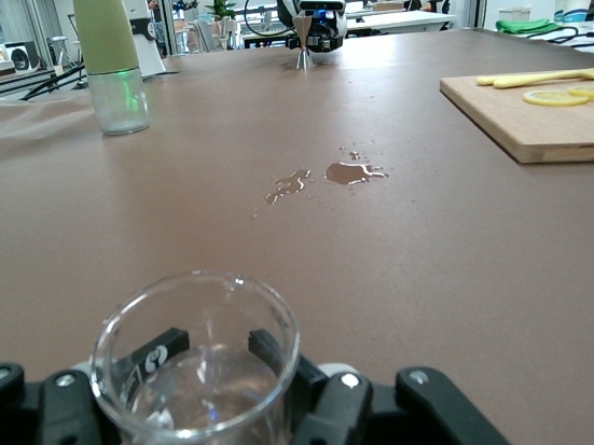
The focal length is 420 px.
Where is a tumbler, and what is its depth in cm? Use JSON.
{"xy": [196, 360], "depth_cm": 14.1}
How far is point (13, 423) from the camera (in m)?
0.096
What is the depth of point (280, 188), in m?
0.344
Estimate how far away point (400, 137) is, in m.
0.432
